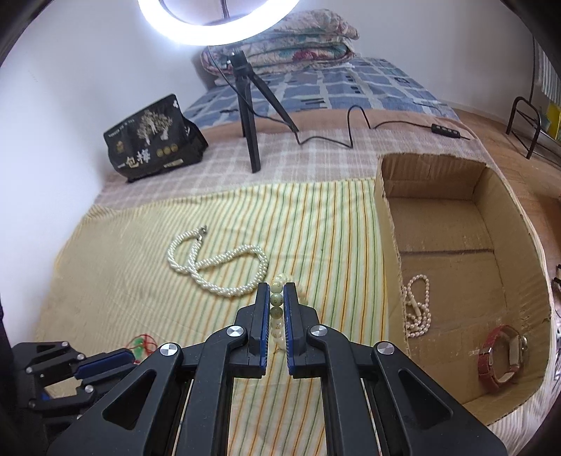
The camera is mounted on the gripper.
* **depth of the spot at (367, 353) (inches):** 2.6
* **depth at the spot at (375, 222) (inches):** 8.9
* **camera depth of the spot at (425, 261) (inches):** 7.0
